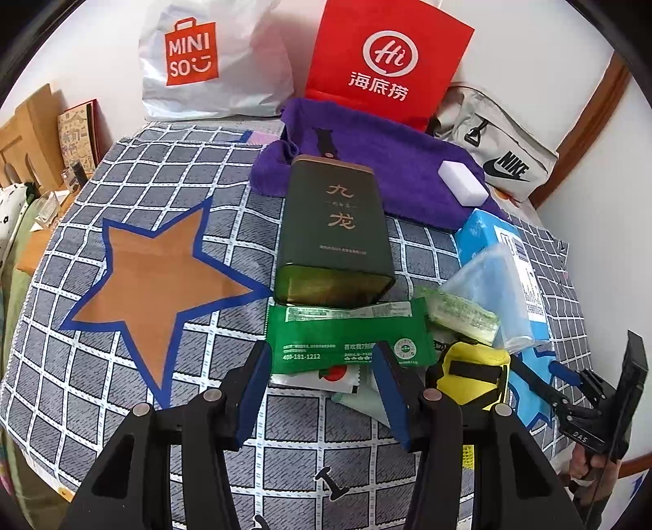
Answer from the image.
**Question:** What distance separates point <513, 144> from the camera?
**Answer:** It's 32.9 centimetres away.

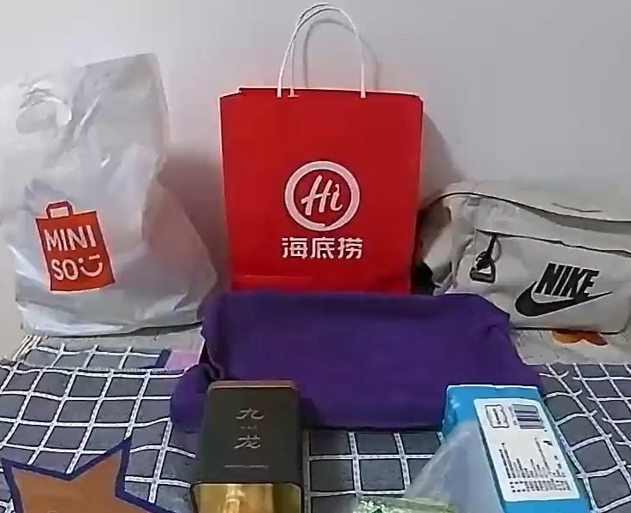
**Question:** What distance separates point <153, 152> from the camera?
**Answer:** It's 53.0 centimetres away.

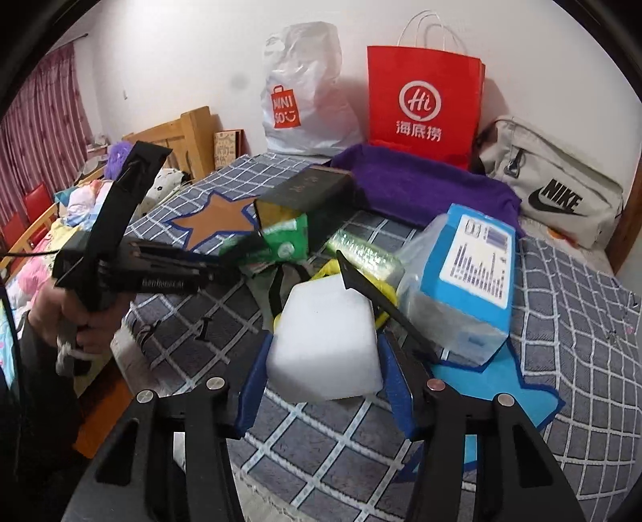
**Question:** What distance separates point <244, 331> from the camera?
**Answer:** It's 21.8 centimetres away.

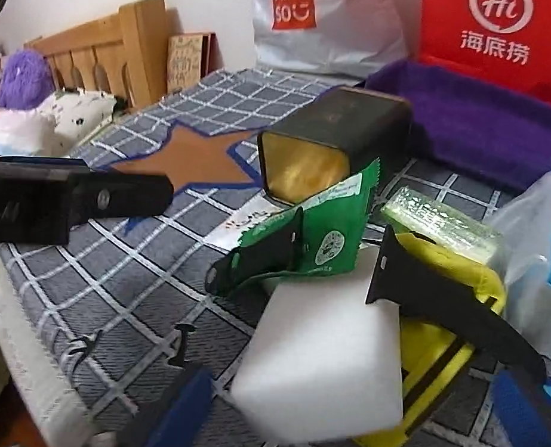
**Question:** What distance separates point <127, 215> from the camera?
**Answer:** It's 13.5 centimetres away.

